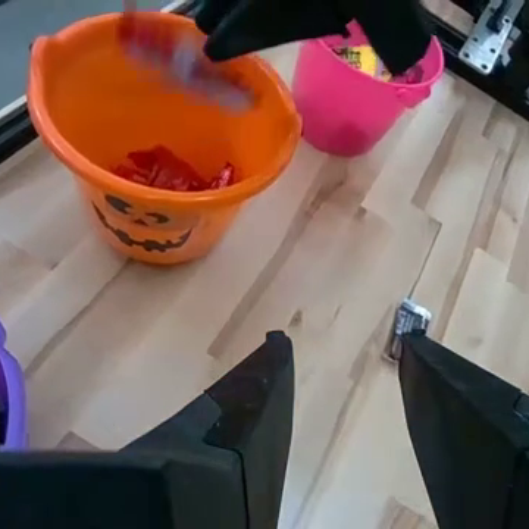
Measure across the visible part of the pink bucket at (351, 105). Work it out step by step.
Physical span ≈ 12.6 cm
Opposite edges: (294, 79), (420, 102)
Apparent span = √((420 - 294)² + (102 - 79)²) = 128 px
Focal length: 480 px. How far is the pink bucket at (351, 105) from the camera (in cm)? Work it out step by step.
Depth = focal length × physical span / apparent span = 480 × 12.6 / 128 = 47.2 cm
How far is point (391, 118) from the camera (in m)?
0.47
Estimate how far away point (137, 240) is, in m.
0.34
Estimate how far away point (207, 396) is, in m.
0.07
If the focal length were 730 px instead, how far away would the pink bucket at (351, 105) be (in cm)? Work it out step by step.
Depth = focal length × physical span / apparent span = 730 × 12.6 / 128 = 71.9 cm
